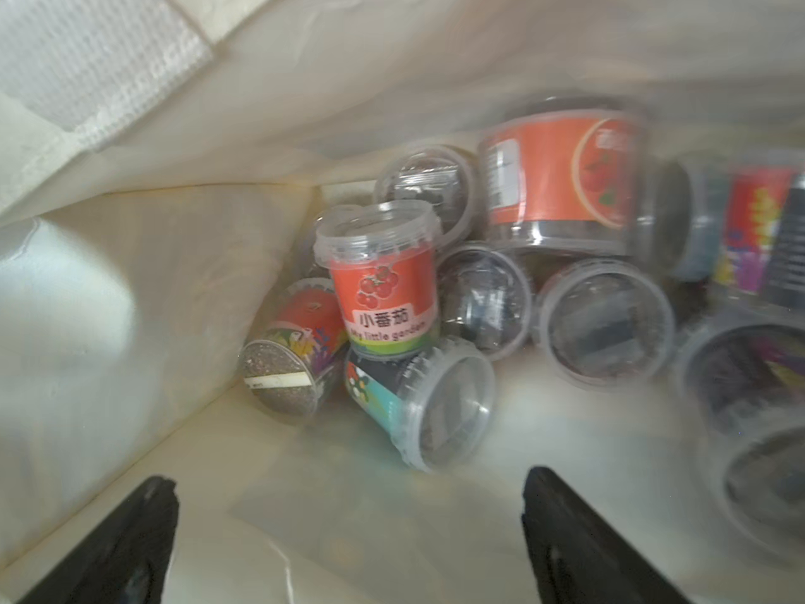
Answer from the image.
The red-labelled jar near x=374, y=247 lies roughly 127 mm from the fingertips.
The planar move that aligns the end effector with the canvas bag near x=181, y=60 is 35 mm left and 83 mm up.
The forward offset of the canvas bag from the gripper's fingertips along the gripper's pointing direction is 29 mm.
